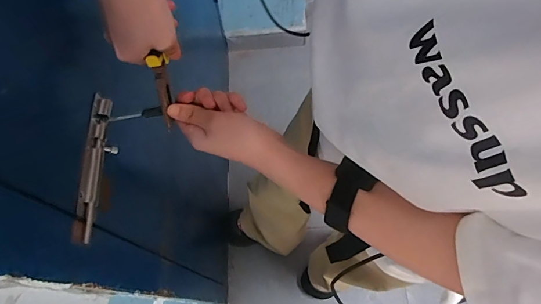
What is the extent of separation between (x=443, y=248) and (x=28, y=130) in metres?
1.019

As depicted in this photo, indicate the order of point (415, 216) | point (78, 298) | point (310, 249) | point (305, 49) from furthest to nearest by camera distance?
point (305, 49) → point (310, 249) → point (78, 298) → point (415, 216)

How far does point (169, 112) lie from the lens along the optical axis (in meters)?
0.389

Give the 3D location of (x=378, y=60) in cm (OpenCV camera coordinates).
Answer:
(6.4, -5.5, 22.6)

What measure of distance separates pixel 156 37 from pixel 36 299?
23.3 cm

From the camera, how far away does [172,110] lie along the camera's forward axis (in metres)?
0.388

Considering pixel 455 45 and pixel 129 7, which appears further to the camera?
pixel 129 7

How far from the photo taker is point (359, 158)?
0.294 meters

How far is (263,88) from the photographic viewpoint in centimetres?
164.5

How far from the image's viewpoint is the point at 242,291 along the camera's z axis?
1324 mm

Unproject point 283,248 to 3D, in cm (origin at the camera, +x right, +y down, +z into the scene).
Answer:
(4.0, 29.6, 116.8)

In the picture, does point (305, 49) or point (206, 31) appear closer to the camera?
point (206, 31)

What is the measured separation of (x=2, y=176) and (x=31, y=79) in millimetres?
268

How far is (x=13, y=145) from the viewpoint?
0.954 m

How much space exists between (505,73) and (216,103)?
279mm

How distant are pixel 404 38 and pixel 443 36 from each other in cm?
2.4

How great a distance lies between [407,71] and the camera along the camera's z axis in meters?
0.203

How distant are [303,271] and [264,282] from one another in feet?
0.480

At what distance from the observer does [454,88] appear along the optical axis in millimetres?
179

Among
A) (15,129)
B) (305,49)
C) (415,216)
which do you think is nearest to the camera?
(415,216)

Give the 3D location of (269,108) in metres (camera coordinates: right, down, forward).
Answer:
(-0.006, -0.185, 1.626)

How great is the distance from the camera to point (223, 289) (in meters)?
1.245

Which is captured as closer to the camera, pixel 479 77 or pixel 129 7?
pixel 479 77
